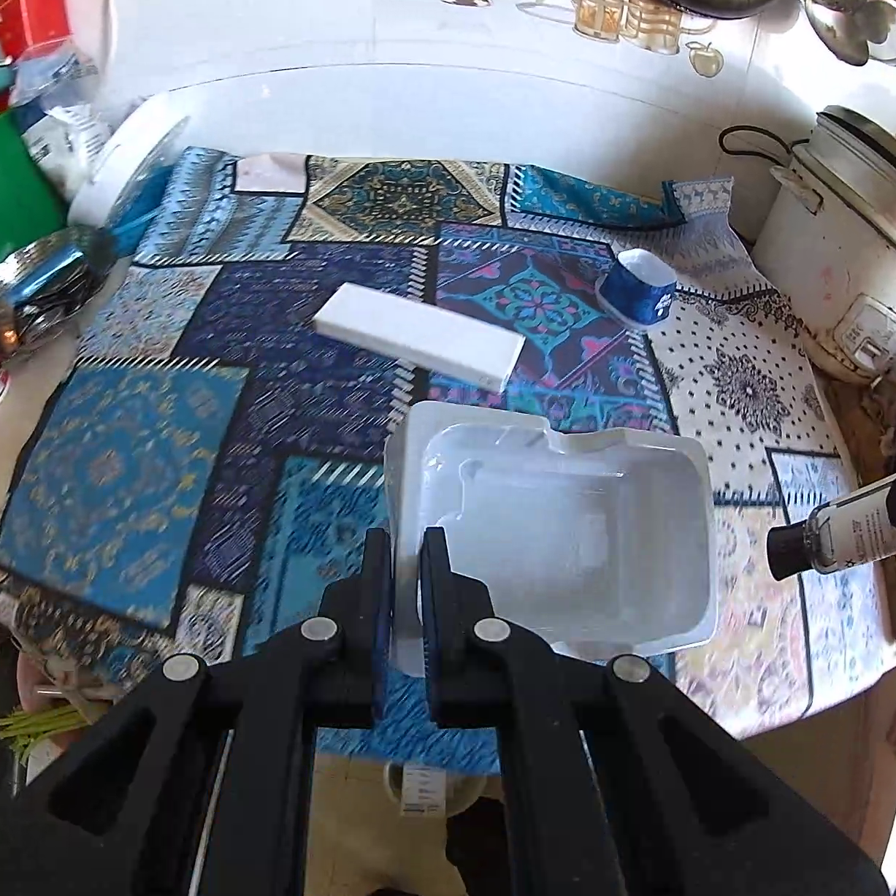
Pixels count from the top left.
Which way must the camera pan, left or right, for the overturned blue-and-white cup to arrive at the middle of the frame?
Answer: right
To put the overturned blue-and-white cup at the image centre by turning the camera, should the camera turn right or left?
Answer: right
